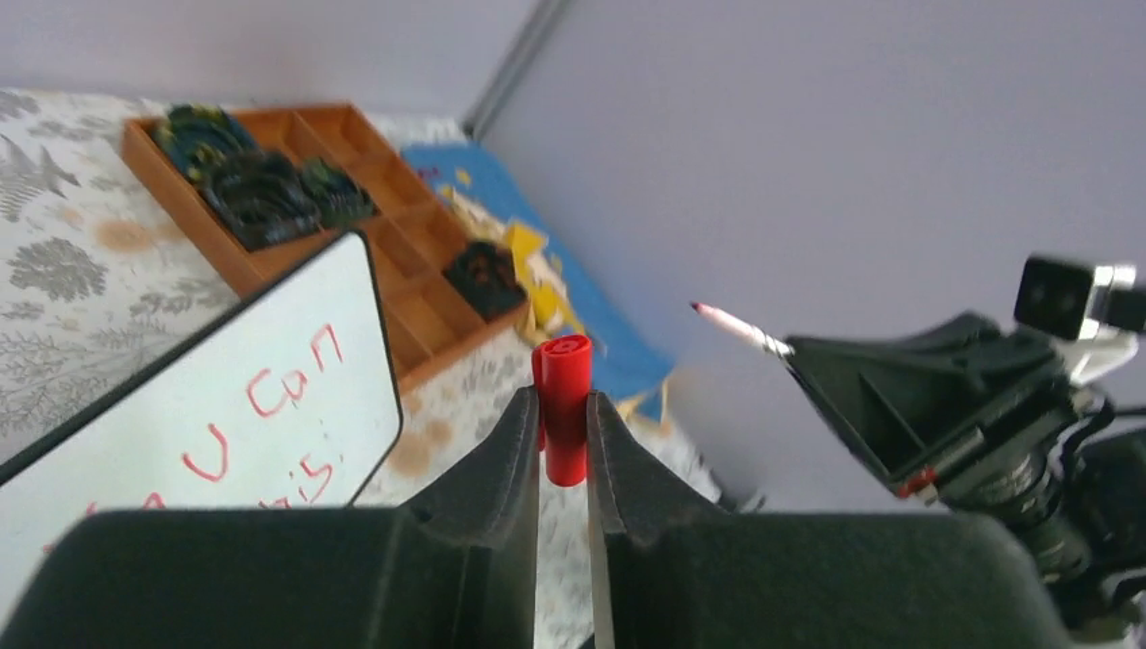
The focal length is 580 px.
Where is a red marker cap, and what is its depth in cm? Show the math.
Location: (562, 402)
Edge pixels: (562, 335), (562, 486)
Size in pixels = 486 − 335 = 151 px
Real size ≈ 4.1 cm
Distance = focal length × real size ÷ size in pixels = 580 × 4.1 ÷ 151 = 15.7 cm
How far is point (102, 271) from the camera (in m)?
0.475
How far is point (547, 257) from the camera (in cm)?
83.8
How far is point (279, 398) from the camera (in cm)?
35.7
